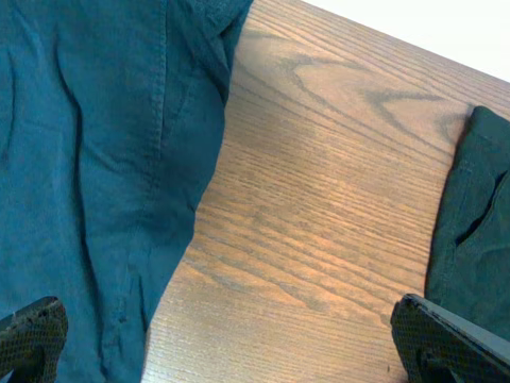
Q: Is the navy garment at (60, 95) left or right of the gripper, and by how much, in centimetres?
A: left 12.7 cm
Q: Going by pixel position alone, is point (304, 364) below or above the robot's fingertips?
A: below
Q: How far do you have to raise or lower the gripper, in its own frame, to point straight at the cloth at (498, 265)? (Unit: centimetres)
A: down 17.2 cm
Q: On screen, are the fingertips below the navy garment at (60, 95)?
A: yes
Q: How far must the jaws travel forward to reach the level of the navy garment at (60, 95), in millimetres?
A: 189 mm
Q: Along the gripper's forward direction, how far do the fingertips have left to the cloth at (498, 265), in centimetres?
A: 24.0 cm
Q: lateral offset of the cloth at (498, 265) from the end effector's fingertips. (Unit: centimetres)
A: right 30.2 cm
